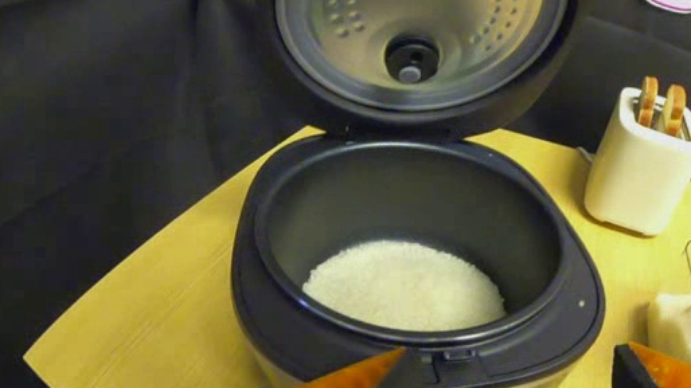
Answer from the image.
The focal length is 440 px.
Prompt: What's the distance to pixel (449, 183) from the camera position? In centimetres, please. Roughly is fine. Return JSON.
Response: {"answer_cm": 35}

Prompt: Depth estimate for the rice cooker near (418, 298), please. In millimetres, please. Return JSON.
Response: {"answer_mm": 337}

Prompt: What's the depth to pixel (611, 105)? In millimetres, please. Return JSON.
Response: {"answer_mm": 665}

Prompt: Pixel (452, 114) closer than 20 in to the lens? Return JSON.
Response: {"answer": true}

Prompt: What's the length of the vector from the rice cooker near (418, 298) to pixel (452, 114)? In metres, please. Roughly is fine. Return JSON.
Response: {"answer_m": 0.17}

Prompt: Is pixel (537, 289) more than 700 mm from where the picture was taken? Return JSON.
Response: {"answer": false}

